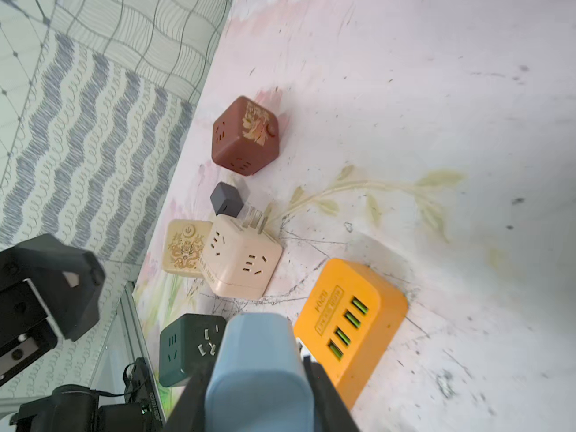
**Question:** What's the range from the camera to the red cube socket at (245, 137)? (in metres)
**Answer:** The distance from the camera to the red cube socket at (245, 137) is 0.304 m.

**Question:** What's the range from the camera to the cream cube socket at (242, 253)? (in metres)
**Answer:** The distance from the camera to the cream cube socket at (242, 253) is 0.265 m.

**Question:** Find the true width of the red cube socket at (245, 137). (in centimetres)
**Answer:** A grasp on the red cube socket at (245, 137) requires a jaw opening of about 8.0 cm.

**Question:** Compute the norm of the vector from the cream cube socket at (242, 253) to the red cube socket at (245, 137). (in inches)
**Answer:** The estimated distance from the red cube socket at (245, 137) to the cream cube socket at (242, 253) is 4.4 in.

